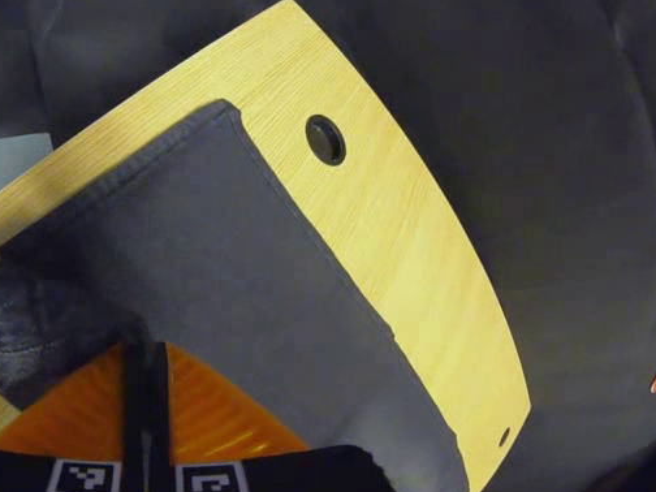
Checking the wooden table seen at 395,205 against pixel 332,382, the one with less depth is pixel 332,382.
Pixel 391,25 is at a depth of 18.3 in.
In this image, the depth of pixel 375,26 is roughly 18.7 in.
The straight-line distance between pixel 94,73 and the wooden table seen at 395,205 is 21.9 in.
Seen from the camera, pixel 340,176 lies at a depth of 16.4 in.
